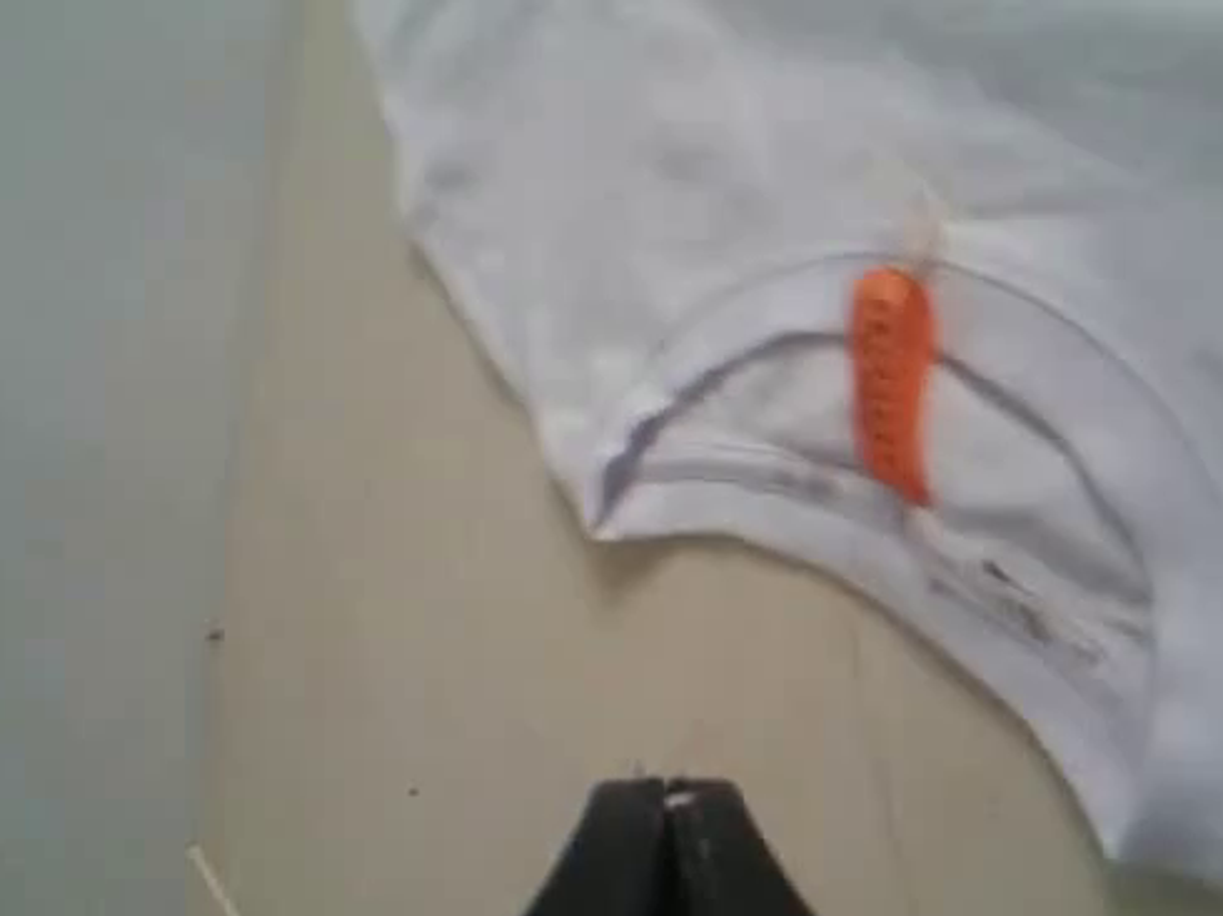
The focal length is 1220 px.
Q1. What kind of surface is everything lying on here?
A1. a flat beige surface

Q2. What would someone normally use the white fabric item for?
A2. wearing on the upper body

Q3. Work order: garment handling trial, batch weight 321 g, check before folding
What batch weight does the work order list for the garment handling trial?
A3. 321 g

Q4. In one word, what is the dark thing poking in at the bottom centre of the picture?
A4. gripper

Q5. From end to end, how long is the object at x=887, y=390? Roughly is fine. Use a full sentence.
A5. The estimate for the length of the object at x=887, y=390 is 5 centimeters.

